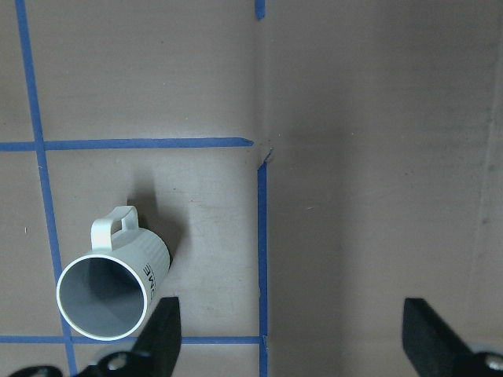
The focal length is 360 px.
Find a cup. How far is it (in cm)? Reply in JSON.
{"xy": [105, 290], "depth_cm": 39.0}
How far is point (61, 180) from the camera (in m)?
0.402
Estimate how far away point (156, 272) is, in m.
0.361
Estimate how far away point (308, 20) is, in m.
0.361
